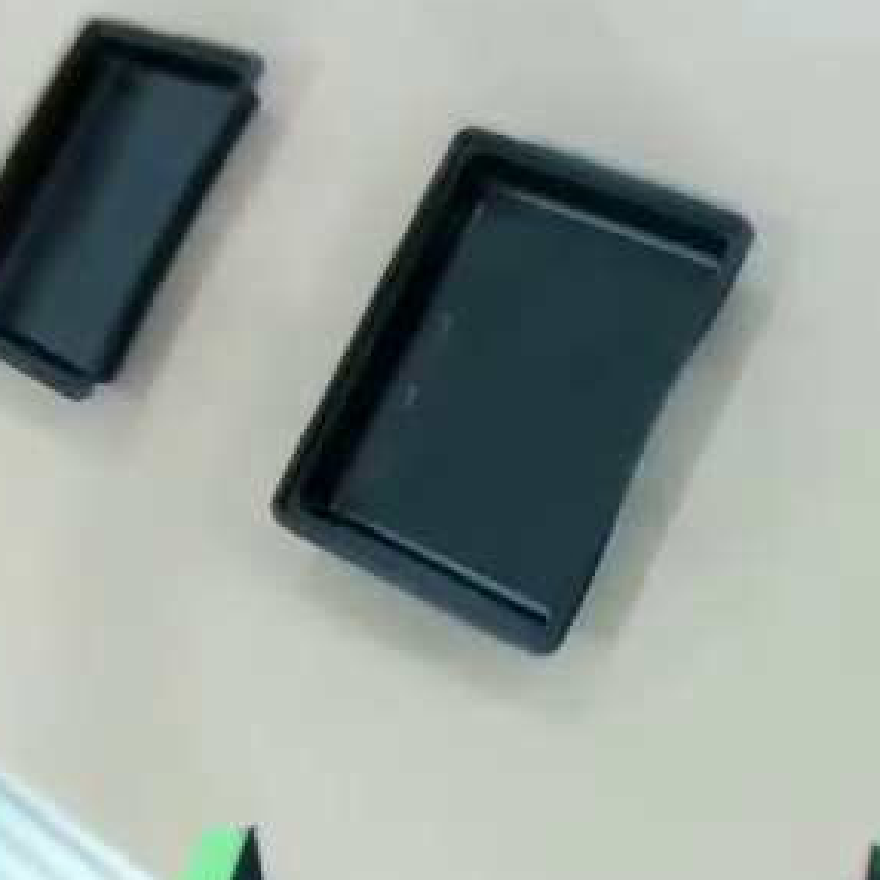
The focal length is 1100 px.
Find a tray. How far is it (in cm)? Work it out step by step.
Pixel: (550, 295)
Endpoints: (408, 588), (615, 173)
Span in pixels = sqrt((615 - 408)**2 + (588 - 173)**2) = 464 px
True span ~ 19.0 cm
Distance = focal length * true span / span in pixels = 1100 * 19.0 / 464 = 45.0 cm
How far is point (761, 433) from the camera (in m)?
0.431
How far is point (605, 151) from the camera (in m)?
0.463
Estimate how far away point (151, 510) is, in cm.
50.8
